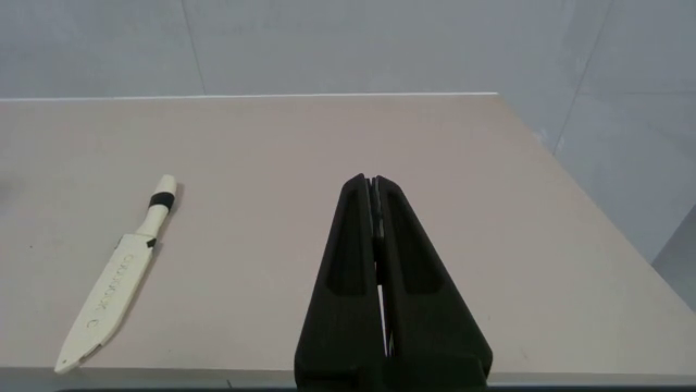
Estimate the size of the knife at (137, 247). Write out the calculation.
Physical size ≈ 21.4 cm
Edge pixels: (72, 369), (175, 179)
Apparent size = sqrt((175 - 72)^2 + (369 - 179)^2) = 216 px
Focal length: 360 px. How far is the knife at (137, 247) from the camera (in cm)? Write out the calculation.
Distance from the camera = focal length * physical size / apparent size = 360 * 21.4 / 216 = 35.7 cm
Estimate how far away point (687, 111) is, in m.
0.759
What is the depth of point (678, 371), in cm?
27.0
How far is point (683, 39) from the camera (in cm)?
66.4
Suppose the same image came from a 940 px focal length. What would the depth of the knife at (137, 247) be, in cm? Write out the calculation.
Distance from the camera = focal length * physical size / apparent size = 940 * 21.4 / 216 = 93.1 cm
